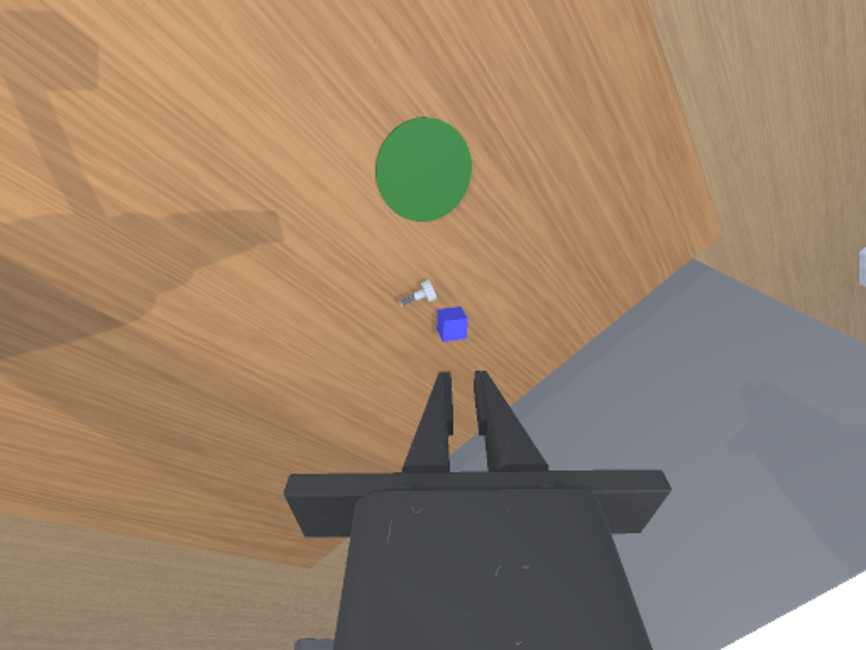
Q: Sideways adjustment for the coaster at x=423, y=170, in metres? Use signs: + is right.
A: -0.018
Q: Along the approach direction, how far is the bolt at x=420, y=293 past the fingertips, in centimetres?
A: 27.0
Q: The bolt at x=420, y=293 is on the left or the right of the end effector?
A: left
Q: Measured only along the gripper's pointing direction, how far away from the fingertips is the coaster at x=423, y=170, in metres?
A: 0.292
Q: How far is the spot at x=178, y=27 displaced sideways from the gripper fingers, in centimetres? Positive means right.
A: -19.4
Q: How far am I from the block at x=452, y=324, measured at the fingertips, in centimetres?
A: 31.8
